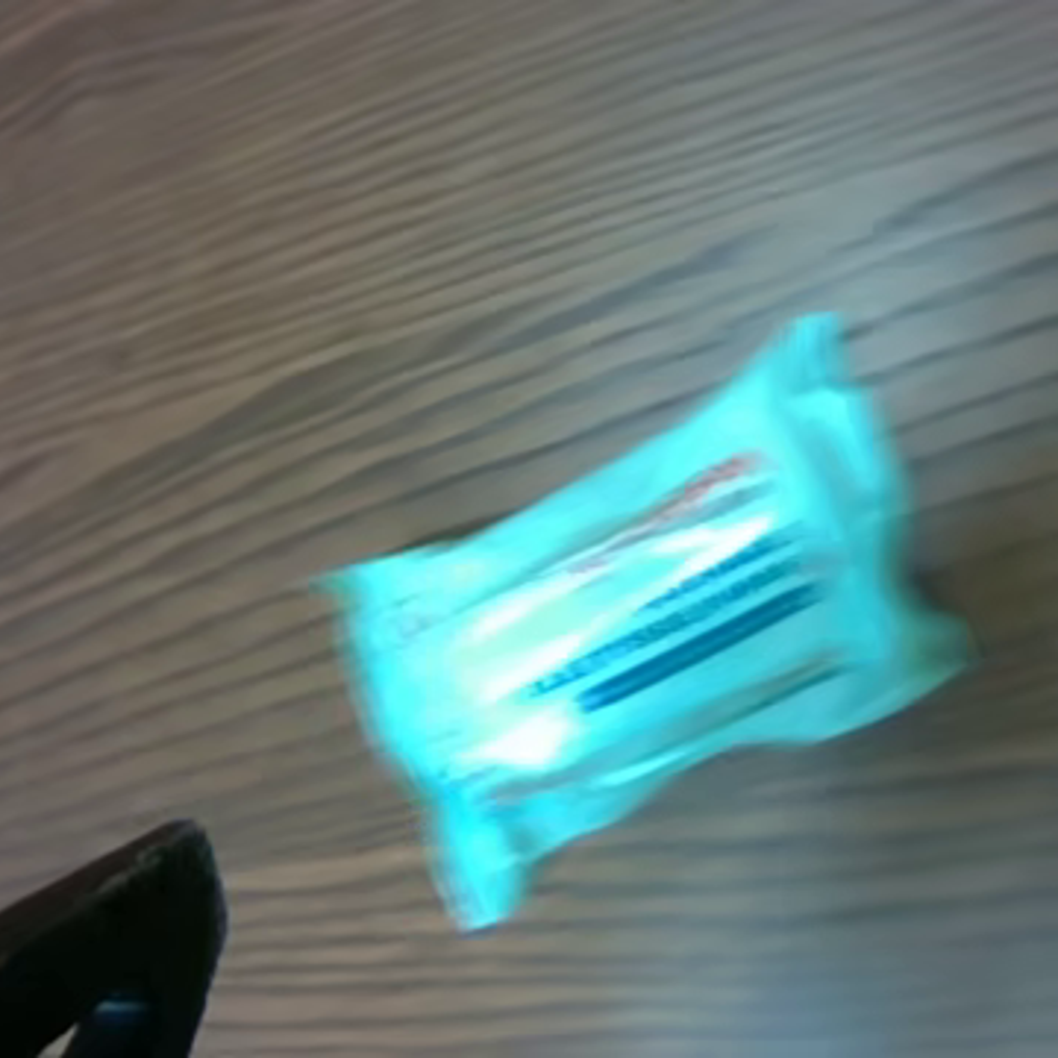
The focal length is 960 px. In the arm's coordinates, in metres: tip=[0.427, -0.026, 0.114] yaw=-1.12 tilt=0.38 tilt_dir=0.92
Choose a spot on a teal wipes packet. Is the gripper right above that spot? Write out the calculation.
Teal wipes packet: pixel (668, 621)
Going straight down, the gripper lands at: (757, 670)
Error right in the picture ≈ -0.017 m
Error up in the picture ≈ 0.009 m
Picture right, in the arm's axes = (cos(yaw), sin(yaw)) = (cos(-1.12), sin(-1.12)) = (0.436, -0.900)
Picture up, in the arm's axes = (-sin(yaw), cos(yaw)) = (0.900, 0.436)
Move = error right * picture right + error up * picture up = -0.017 * (0.436, -0.900) + 0.009 * (0.900, 0.436) = (0.001, 0.019) m
New position = tip + move = (0.427, -0.026) + (0.001, 0.019) = (0.428, -0.007) m
Distance to move = sqrt(0.001^2 + 0.019^2) = 0.019 m
Lined up (within 0.02 m)? 0.019 < 0.02, so yes
